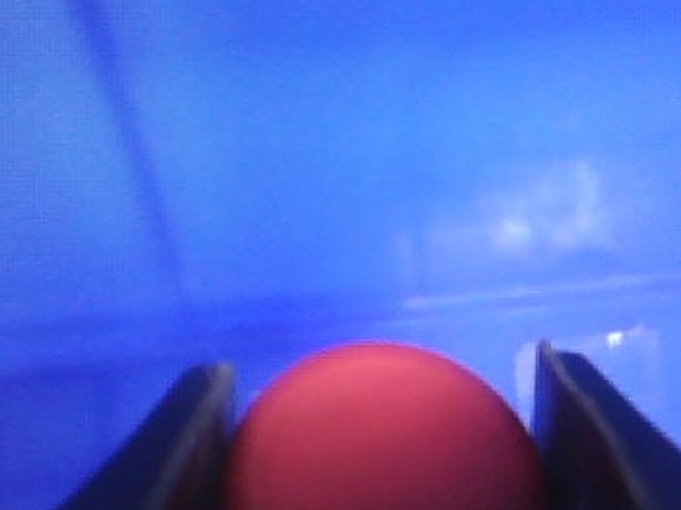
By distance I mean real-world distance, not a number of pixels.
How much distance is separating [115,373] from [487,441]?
0.111m

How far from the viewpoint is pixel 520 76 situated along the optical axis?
0.439 ft

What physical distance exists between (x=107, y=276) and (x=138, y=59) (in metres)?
0.063

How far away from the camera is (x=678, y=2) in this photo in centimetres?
12.4

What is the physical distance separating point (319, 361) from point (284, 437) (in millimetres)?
10

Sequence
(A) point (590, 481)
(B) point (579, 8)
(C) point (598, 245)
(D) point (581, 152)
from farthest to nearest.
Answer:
(C) point (598, 245) → (D) point (581, 152) → (B) point (579, 8) → (A) point (590, 481)

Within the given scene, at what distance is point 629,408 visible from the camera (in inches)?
3.89

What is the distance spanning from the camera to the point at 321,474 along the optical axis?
0.340 ft

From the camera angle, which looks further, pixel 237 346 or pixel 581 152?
pixel 237 346

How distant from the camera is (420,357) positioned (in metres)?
0.111

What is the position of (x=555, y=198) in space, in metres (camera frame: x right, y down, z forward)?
(0.038, -0.010, 0.168)

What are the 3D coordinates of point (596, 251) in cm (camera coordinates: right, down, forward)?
(5.1, -0.1, 19.0)

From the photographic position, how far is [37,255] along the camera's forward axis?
0.164 metres

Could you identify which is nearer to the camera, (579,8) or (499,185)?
(579,8)

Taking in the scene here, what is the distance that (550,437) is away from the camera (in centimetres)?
10.6

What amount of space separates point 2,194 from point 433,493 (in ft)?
0.265

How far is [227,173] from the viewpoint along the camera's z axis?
14.7cm

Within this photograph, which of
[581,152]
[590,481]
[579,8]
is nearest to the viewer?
[590,481]

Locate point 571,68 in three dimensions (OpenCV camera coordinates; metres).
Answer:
(0.033, -0.026, 0.134)

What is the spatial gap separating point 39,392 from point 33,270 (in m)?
0.038

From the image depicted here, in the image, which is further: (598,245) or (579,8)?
(598,245)

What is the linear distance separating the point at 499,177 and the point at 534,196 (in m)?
0.011

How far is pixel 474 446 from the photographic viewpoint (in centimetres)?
10.7
